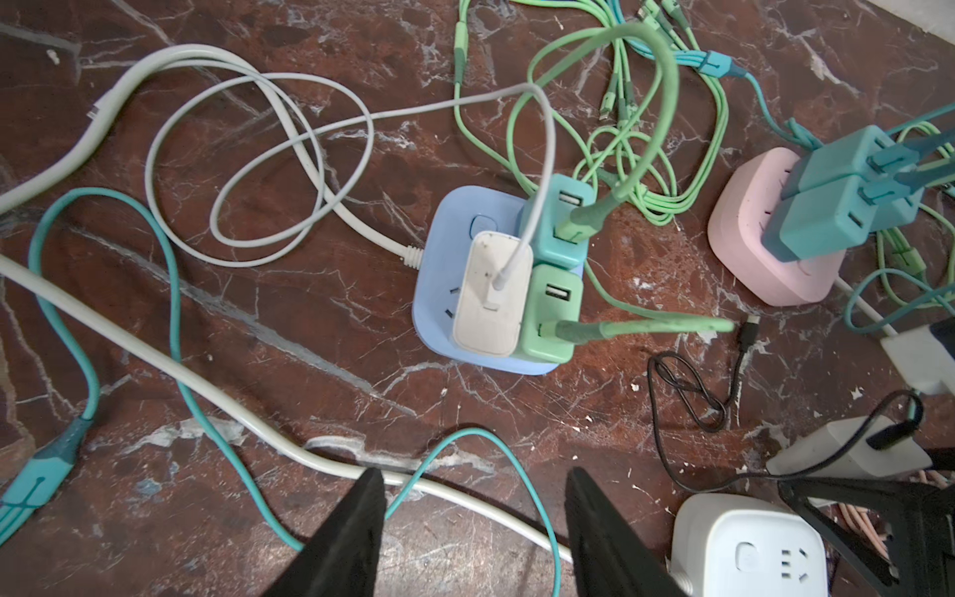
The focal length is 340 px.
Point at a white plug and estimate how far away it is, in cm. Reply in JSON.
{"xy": [485, 332], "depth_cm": 13.1}
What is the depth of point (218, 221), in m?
0.197
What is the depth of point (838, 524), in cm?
22.0
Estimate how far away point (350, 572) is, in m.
0.073
